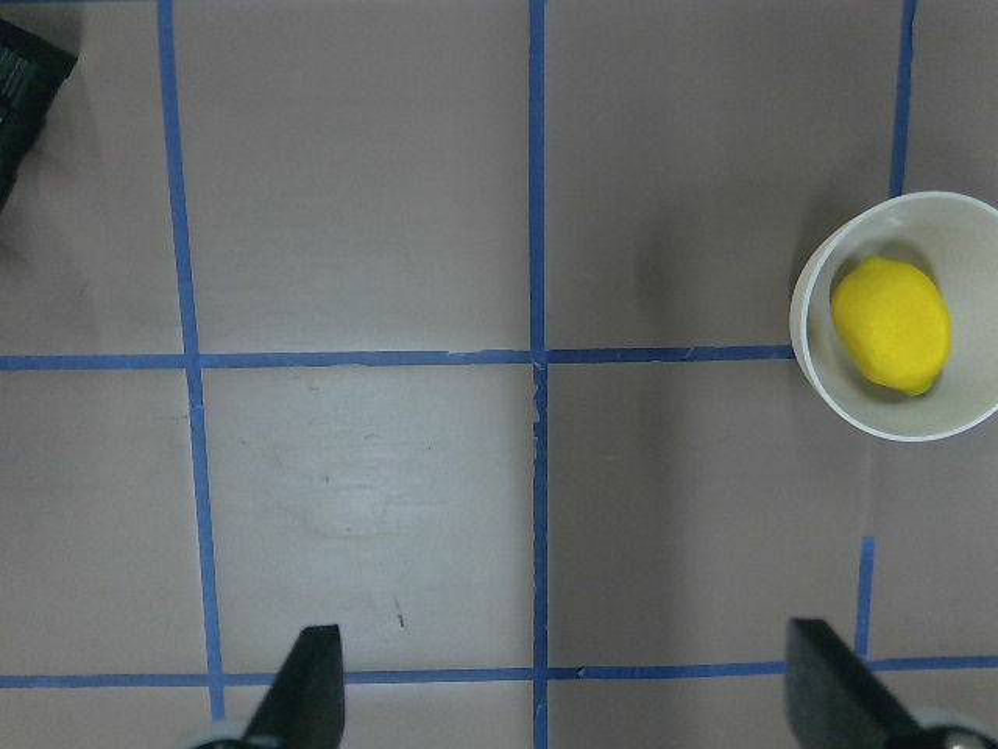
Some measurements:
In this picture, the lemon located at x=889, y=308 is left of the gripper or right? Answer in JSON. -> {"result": "right"}
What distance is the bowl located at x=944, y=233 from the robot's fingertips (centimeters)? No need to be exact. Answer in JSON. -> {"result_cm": 43}
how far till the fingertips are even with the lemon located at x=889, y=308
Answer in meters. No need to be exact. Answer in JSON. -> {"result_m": 0.29}
